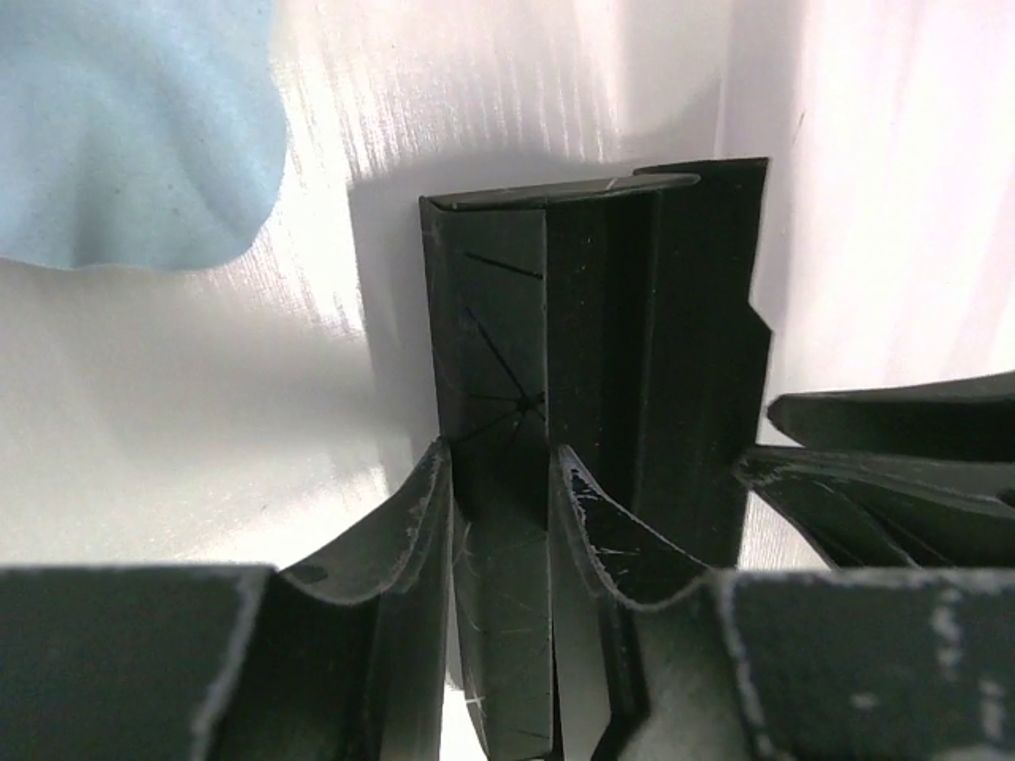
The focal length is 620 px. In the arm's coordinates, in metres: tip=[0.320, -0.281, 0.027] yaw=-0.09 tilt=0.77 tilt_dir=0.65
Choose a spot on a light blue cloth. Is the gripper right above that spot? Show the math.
Light blue cloth: at (143, 118)
Spot straight below the gripper: (500, 452)
Gap right in the picture ~ -0.060 m
Gap up in the picture ~ 0.074 m
Picture right, in the arm's axes = (cos(yaw), sin(yaw)) = (cos(-0.09), sin(-0.09)) = (0.996, -0.090)
Picture up, in the arm's axes = (-sin(yaw), cos(yaw)) = (0.090, 0.996)
Move = gap right * picture right + gap up * picture up = -0.060 * (0.996, -0.090) + 0.074 * (0.090, 0.996) = (-0.053, 0.079) m
Target = tip + move = (0.320, -0.281) + (-0.053, 0.079) = (0.267, -0.202) m
Length of the move = sqrt((-0.053)**2 + 0.079**2) = 0.095 m
Lined up (within 0.02 m)? 0.095 >= 0.02, so no
